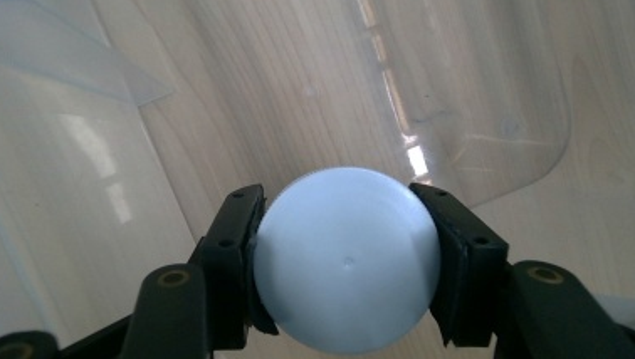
point 617,9 camera depth:
16.7 cm
the pale blue ball at 346,260 observed depth:
7.8 cm
camera depth of point 540,277:
6.8 cm
distance camera to point 4,84:
14.0 cm
camera-to-point 296,158 distance:
15.6 cm
point 496,150 distance to camera:
16.6 cm
